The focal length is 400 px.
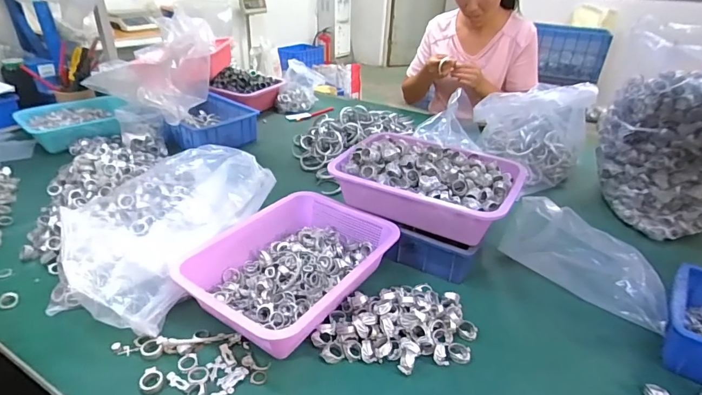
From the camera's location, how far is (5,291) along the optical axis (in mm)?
601

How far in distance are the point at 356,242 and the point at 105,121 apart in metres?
0.788

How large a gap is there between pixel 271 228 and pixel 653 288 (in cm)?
60.1

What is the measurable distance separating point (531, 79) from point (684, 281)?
81.6cm

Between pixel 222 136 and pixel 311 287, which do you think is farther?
pixel 222 136

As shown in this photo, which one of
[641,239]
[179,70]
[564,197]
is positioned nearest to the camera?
[641,239]

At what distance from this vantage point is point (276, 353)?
50.9 centimetres

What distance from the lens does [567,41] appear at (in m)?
2.221

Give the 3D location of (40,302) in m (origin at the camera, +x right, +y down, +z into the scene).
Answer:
(-0.451, 0.152, 0.588)

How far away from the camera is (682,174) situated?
2.450ft

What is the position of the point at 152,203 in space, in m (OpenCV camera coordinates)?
(-0.322, 0.009, 0.655)

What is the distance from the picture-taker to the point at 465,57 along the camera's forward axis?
1.289 m

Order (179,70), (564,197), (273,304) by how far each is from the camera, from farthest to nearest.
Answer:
(179,70)
(564,197)
(273,304)

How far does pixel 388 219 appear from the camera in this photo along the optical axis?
0.672m

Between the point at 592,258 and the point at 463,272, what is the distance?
260 mm

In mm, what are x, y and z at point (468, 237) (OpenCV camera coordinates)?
(183, 63, 632)

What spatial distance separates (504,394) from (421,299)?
15.8cm

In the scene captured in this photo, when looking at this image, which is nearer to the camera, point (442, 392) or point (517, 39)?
point (442, 392)

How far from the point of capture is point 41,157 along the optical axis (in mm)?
1006

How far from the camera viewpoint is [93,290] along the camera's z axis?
1.698ft

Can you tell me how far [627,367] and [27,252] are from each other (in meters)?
0.918

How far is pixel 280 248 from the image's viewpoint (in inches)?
26.37
